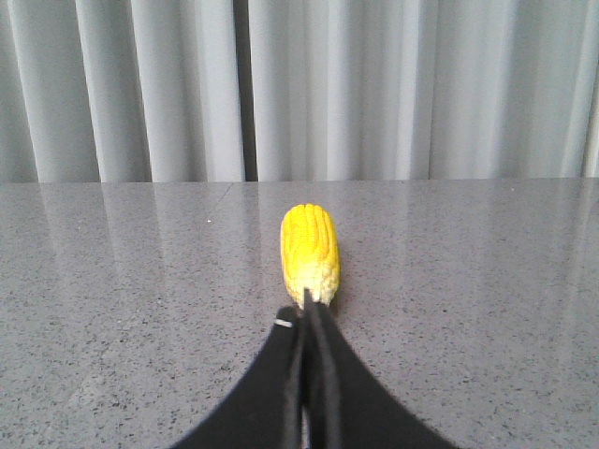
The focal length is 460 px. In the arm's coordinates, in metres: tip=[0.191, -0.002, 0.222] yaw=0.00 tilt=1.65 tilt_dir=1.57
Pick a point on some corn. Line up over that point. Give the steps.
Corn: at (309, 241)
Spot straight below the gripper: below the picture
Offset right in the picture ~ 0.000 m
Offset up in the picture ~ 0.243 m
Picture right, in the arm's axes = (cos(yaw), sin(yaw)) = (cos(0.00), sin(0.00)) = (1.000, 0.000)
Picture up, in the arm's axes = (-sin(yaw), cos(yaw)) = (0.000, 1.000)
Move = offset right * picture right + offset up * picture up = 0.000 * (1.000, 0.000) + 0.243 * (0.000, 1.000) = (0.000, 0.243) m
New position = tip + move = (0.191, -0.002) + (0.000, 0.243) = (0.191, 0.241) m
Distance to move = sqrt(0.000**2 + 0.243**2) = 0.243 m
Lined up to begin with (within 0.02 m)? 0.243 >= 0.02, so no
